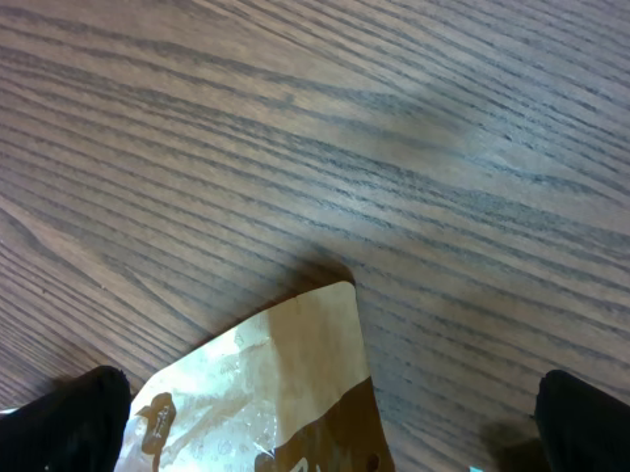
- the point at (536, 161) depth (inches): 6
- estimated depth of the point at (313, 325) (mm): 159
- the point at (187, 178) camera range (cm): 19
